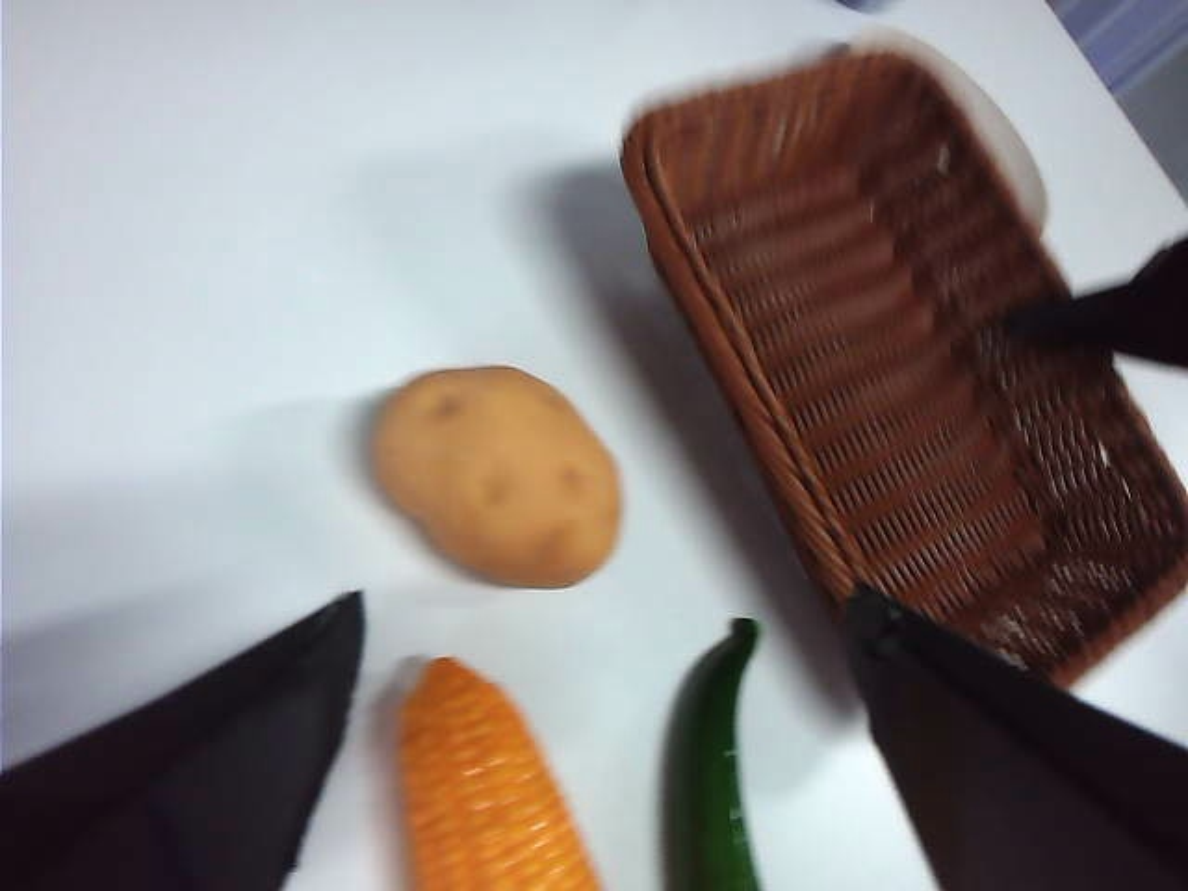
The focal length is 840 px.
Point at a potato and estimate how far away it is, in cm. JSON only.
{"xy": [498, 476], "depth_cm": 26.5}
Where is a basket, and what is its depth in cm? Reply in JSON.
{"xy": [910, 355], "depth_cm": 41.9}
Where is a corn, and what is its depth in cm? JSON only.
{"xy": [487, 789], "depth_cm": 22.8}
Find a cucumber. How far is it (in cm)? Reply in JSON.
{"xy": [710, 782], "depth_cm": 28.4}
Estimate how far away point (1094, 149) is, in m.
0.839
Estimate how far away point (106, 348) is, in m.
0.286
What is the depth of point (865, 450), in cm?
39.1
